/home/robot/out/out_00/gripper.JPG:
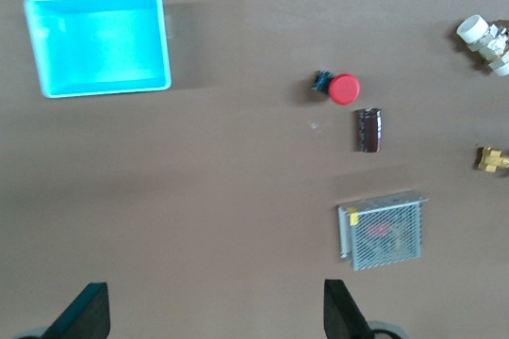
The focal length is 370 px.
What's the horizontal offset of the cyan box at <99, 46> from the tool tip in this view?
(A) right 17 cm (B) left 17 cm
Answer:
B
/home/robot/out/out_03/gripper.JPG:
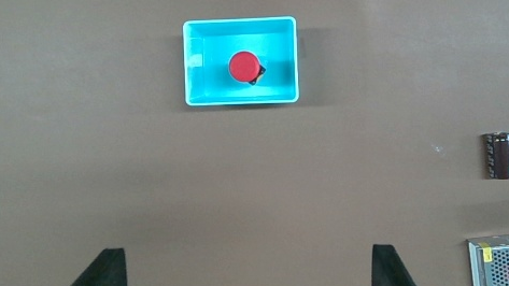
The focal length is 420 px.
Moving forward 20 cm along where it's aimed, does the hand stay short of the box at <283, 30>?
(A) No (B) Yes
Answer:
B
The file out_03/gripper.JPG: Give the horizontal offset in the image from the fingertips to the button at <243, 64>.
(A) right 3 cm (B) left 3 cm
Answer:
B
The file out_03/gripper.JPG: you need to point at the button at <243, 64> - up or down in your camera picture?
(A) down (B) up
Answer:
B
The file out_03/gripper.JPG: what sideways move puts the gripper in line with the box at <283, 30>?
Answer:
Right 2 cm
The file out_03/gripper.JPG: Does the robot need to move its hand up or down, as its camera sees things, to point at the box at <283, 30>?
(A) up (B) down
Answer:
A
